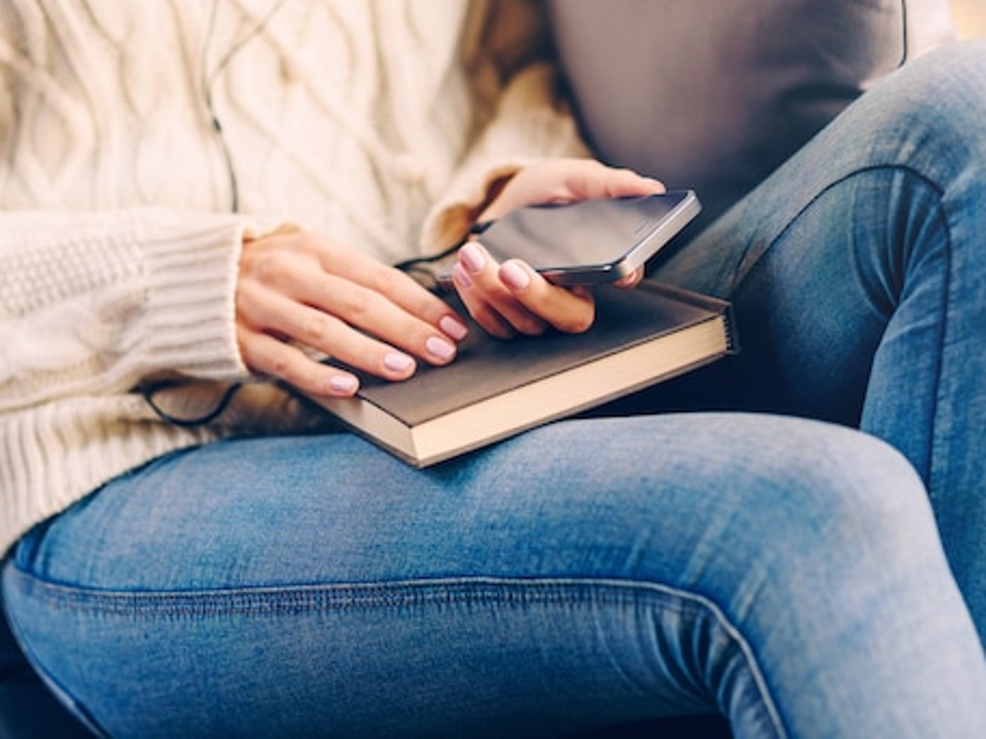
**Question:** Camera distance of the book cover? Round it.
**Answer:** 0.91 meters.

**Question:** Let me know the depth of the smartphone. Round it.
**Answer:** 0.97 meters.

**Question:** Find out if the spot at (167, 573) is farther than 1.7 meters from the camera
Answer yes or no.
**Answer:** No.

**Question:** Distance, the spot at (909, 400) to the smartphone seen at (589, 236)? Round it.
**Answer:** 0.19 meters.

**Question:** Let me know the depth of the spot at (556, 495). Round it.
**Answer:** 0.86 meters.

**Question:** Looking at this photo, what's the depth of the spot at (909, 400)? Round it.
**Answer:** 0.90 meters.

